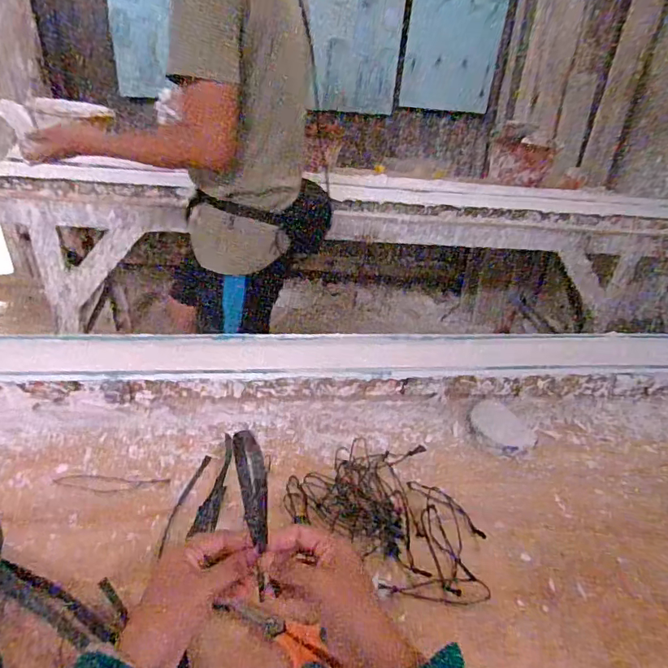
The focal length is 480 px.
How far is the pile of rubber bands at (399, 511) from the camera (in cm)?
54.7
